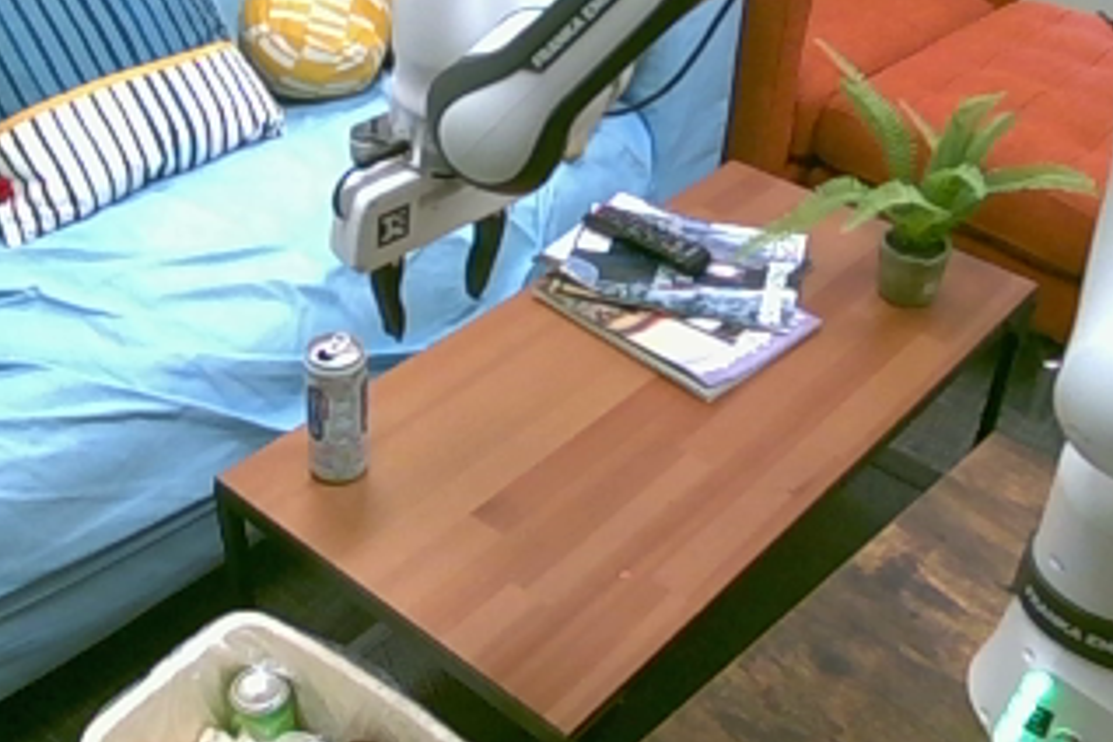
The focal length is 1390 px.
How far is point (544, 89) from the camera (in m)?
0.873
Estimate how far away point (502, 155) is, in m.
0.901
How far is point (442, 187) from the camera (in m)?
1.092
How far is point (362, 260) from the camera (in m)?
1.068
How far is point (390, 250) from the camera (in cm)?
108.5
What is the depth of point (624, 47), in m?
0.841
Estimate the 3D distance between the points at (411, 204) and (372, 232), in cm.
4.0
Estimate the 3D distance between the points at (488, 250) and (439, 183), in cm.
11.6
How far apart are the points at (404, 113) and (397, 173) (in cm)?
4.7
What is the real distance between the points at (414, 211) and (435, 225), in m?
0.032
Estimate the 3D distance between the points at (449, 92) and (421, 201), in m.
0.192
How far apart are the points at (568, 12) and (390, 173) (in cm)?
25.5
